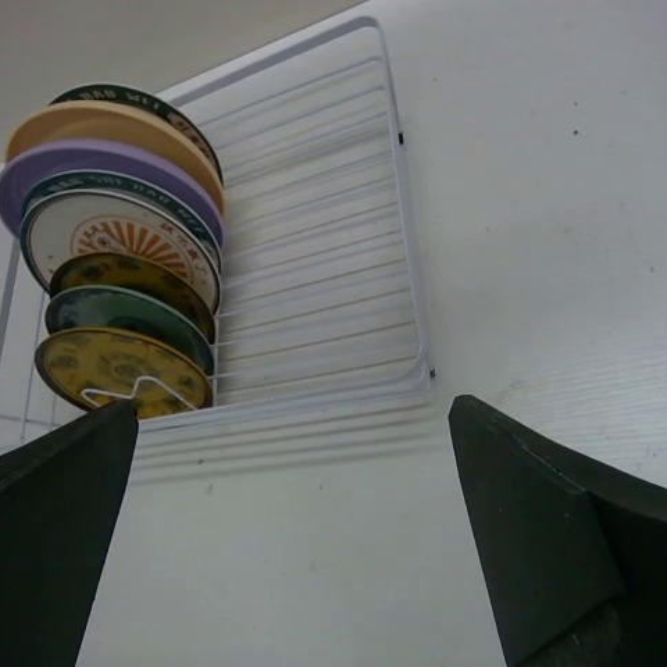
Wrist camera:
[request] Would the tan plate at (88, 360) need to be nudged right or left to be horizontally centred in the image?
[reply] right
[request] In the camera's frame, what displacement brings the lilac plate at (53, 159) to where the brown-and-yellow plate at (136, 274) is? Give left/right, up/down and forward/back. Use meters. Use signs: + is right and up and forward.
[reply] 0.051, -0.084, 0.046
[request] Compared to the tan plate at (88, 360), is the lilac plate at (53, 159) down or up on screen?
[reply] up
